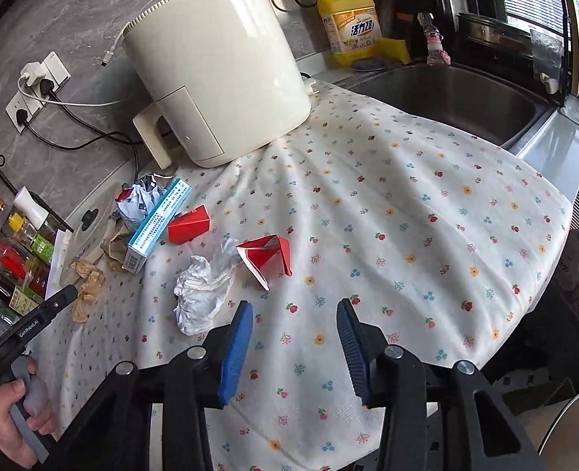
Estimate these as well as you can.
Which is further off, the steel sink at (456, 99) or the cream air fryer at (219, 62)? The steel sink is farther.
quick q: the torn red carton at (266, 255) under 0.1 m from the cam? No
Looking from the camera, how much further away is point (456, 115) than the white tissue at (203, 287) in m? About 0.223 m.
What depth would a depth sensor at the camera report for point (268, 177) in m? Point (268, 177) sits about 0.289 m away.
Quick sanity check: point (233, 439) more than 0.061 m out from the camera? Yes
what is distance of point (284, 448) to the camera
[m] About 0.118 m.
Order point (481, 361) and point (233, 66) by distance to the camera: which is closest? Point (481, 361) is closer to the camera.
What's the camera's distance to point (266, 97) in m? 0.288 m or so.
